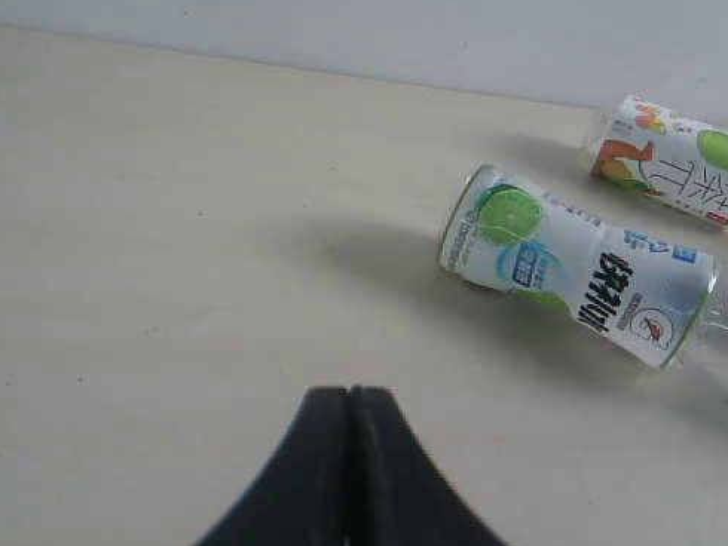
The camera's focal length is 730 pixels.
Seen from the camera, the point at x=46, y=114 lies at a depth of 20.0 in.
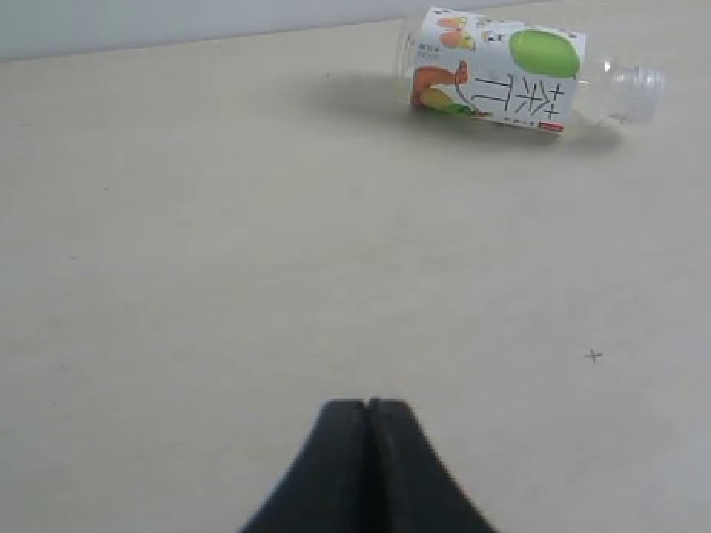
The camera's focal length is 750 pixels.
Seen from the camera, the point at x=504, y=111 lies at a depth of 20.3 in.
